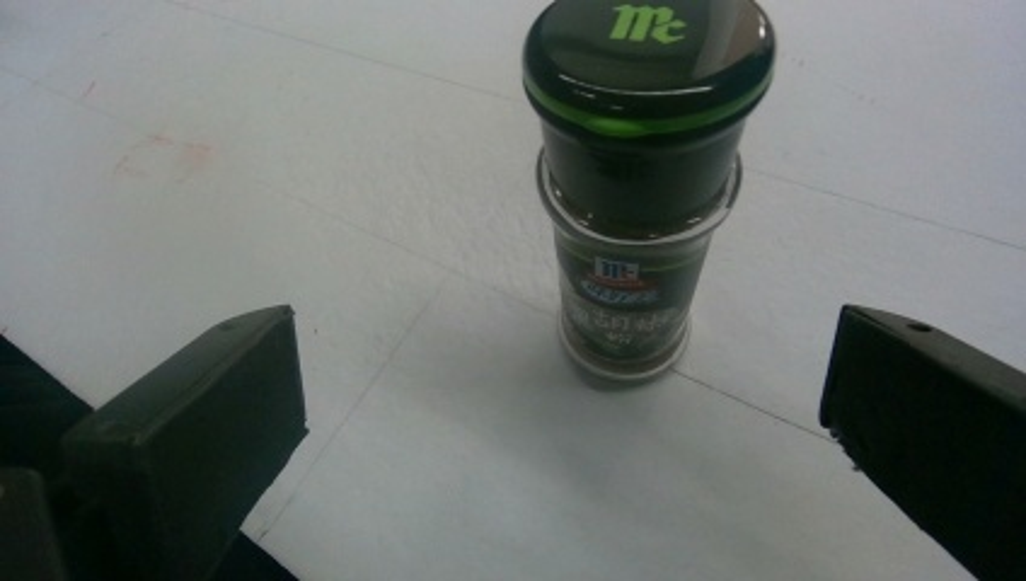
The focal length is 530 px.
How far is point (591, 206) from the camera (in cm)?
10.3
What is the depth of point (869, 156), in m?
0.20
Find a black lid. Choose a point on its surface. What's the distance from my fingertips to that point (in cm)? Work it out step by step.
Where the fingertips would meet: at (553, 320), depth ≈ 11.2 cm
Black lid: at (640, 68), depth ≈ 8.1 cm
Forward = object depth - fingertip depth = 8.1 - 11.2 = -3.1 cm
Right of the fingertips ≈ 1.1 cm
Down from the fingertips ≈ -4.0 cm
Straight-line distance = √(forward² + right² + down²) = √((-3.1)² + 1.1² + (-4.0)²) = 5.2 cm
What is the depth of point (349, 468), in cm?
16.8
